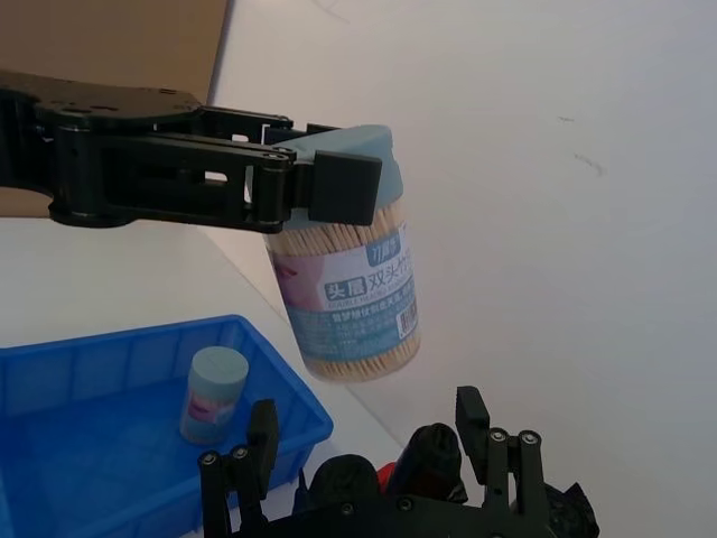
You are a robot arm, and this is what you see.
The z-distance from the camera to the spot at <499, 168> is 398 mm.
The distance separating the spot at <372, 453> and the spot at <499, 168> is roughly 324 mm.
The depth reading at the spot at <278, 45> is 597 mm.
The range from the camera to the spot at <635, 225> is 328 mm.
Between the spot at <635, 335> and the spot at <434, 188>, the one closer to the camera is the spot at <635, 335>.
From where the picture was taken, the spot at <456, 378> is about 448 mm away.
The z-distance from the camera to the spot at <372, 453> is 481 mm.
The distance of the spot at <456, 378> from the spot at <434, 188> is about 194 mm.
